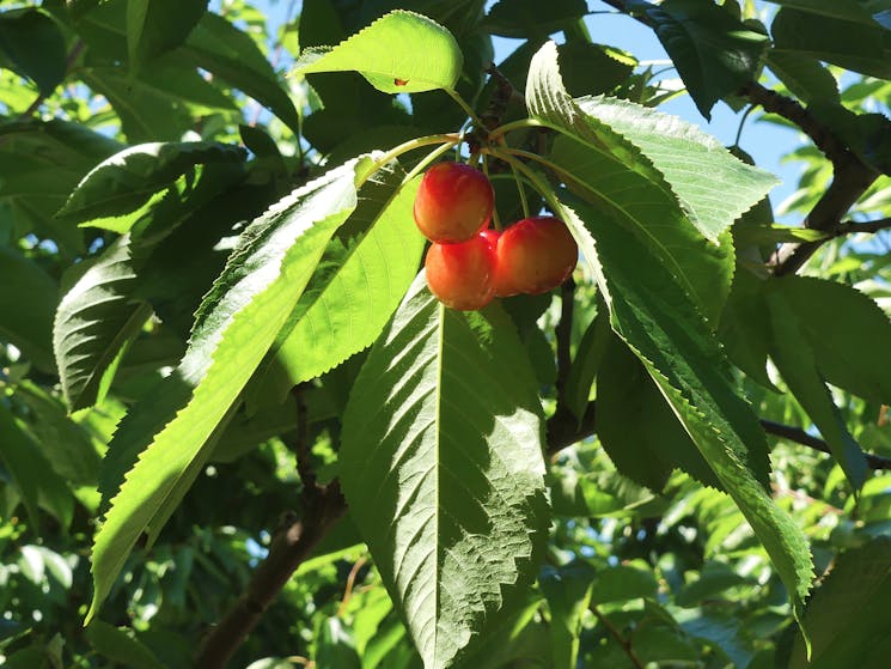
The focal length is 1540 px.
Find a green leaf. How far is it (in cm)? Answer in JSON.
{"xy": [217, 366], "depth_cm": 31.8}
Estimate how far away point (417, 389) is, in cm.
40.7
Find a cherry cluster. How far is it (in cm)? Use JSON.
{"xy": [482, 247], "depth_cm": 39.3}
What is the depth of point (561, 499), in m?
0.622
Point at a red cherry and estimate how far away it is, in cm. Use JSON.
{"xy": [535, 256], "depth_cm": 38.6}
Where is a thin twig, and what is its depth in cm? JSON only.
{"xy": [565, 339], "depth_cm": 52.3}
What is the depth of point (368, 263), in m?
0.398
